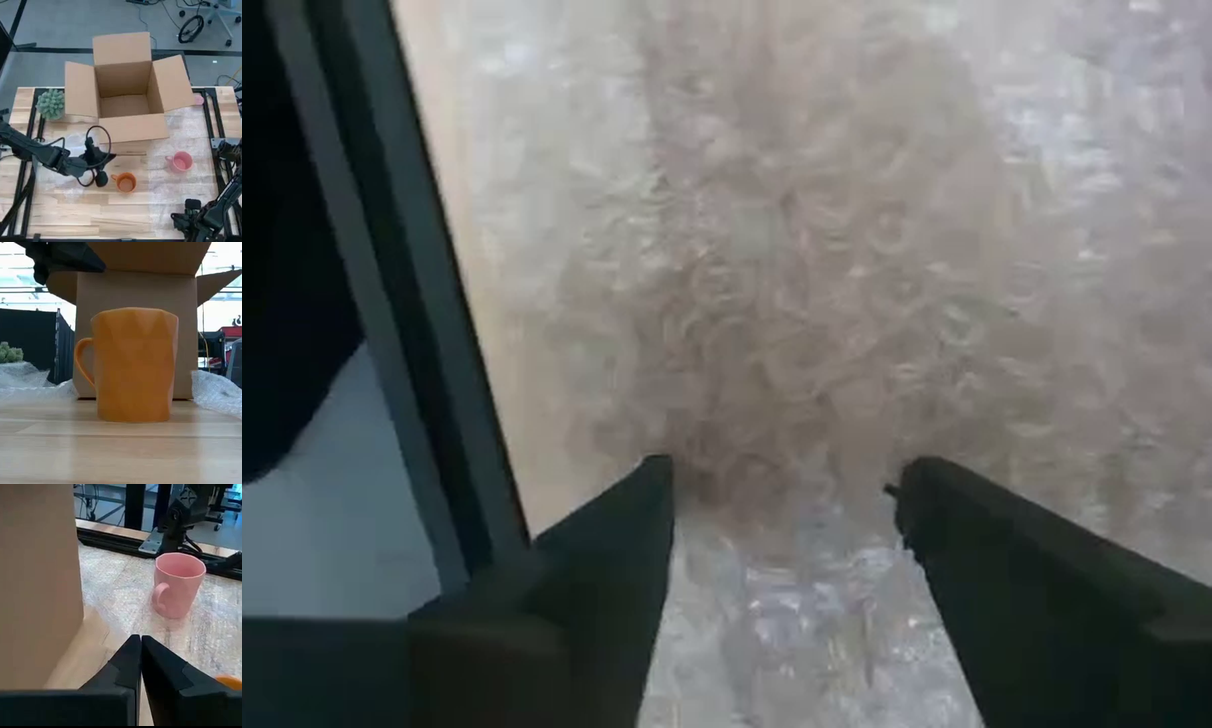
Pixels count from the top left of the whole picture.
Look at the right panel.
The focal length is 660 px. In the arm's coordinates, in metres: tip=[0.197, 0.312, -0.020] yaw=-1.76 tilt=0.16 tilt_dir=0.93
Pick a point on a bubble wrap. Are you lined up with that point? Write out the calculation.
Bubble wrap: at (895, 264)
Where the gripper would land: (795, 478)
Offset right in the image ≈ 0.013 m
Offset up in the image ≈ 0.037 m
Image right, in the arm's axes = (cos(yaw), sin(yaw)) = (cos(-1.76), sin(-1.76)) = (-0.188, -0.982)
Image up, in the arm's axes = (-sin(yaw), cos(yaw)) = (0.982, -0.188)
Move = offset right * image right + offset up * image up = 0.013 * (-0.188, -0.982) + 0.037 * (0.982, -0.188) = (0.034, -0.020) m
New position = tip + move = (0.197, 0.312) + (0.034, -0.020) = (0.231, 0.292) m
Distance to move = sqrt(0.034^2 + (-0.020)^2) = 0.039 m
Lined up (within 0.02 m)? 0.039 >= 0.02, so no
